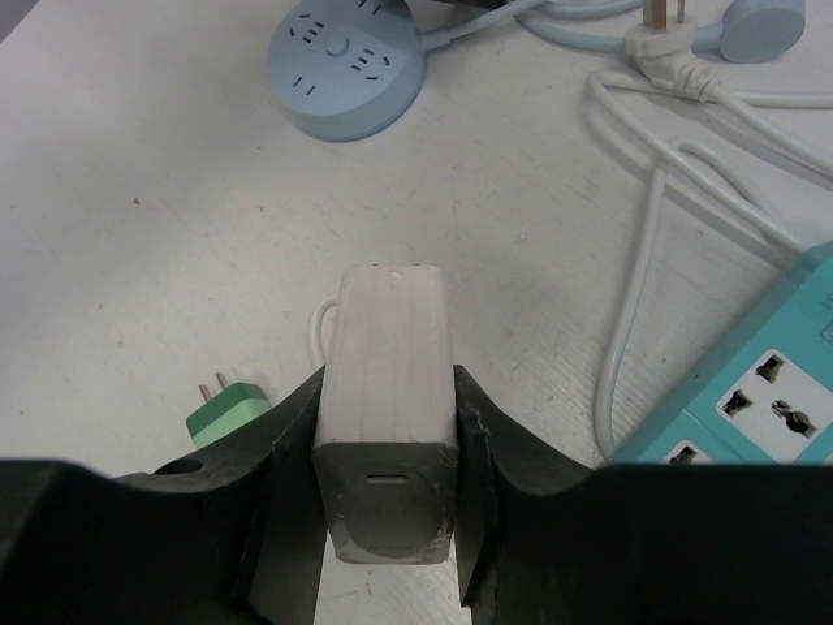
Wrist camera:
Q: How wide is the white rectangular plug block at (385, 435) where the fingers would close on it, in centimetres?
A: About 2.7 centimetres.
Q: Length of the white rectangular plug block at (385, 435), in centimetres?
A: About 7.3 centimetres.
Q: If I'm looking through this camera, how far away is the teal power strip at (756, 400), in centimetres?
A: About 19.8 centimetres.
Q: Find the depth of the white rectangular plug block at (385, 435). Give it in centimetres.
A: About 9.8 centimetres.
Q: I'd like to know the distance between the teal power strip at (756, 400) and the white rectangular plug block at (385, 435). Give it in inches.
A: About 6.8 inches.
